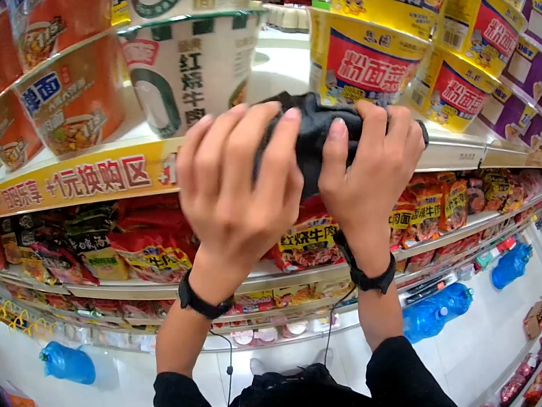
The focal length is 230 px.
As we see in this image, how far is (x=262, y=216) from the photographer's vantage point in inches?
6.07

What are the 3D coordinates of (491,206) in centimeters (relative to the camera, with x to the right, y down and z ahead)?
(75.6, 1.9, 52.6)

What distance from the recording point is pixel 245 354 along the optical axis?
4.975ft

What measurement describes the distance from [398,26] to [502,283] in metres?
2.13

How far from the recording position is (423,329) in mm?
882

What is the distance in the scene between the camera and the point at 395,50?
15.3 cm

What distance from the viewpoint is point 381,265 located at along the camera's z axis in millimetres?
243

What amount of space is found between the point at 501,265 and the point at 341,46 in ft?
6.84

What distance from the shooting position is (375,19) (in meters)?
0.14

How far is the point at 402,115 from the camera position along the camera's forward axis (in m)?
0.17

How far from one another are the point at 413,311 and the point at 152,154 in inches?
54.43

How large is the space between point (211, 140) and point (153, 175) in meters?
0.10

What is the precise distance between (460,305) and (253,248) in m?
1.37

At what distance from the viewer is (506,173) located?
544mm

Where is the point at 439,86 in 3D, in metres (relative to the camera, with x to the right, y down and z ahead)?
(0.217, -0.154, 0.216)

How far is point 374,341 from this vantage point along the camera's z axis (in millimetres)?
300

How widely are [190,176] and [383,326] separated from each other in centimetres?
32.5

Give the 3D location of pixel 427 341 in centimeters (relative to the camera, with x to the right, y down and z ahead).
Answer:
(81.8, 76.6, 87.3)
